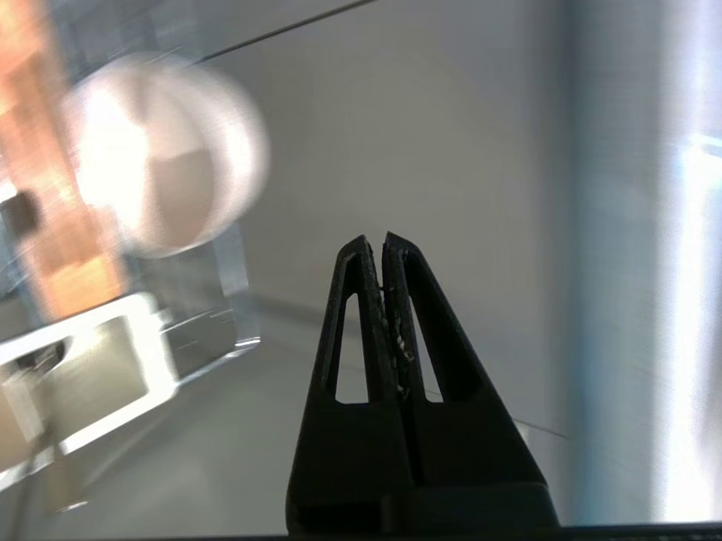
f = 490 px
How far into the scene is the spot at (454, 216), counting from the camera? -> It's 12.7 inches away.
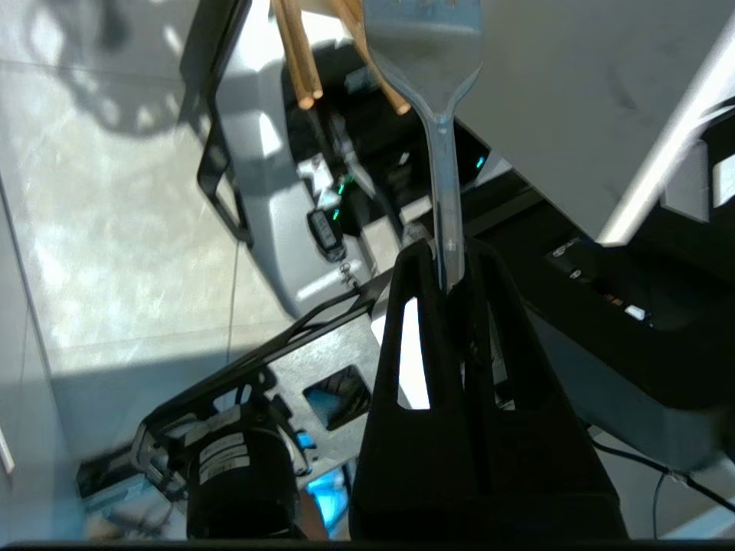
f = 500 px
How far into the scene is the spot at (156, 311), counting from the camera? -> It's 44.3 inches away.
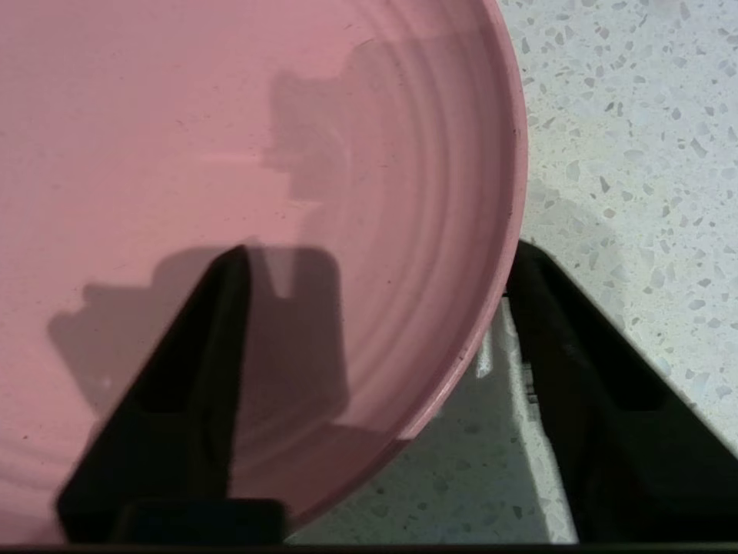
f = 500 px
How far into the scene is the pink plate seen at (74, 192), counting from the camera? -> It's 5.4 inches away.
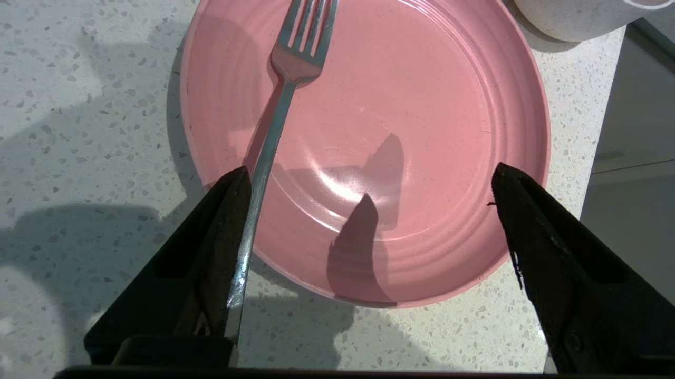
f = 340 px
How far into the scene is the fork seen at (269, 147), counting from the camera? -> It's 6.3 inches away.
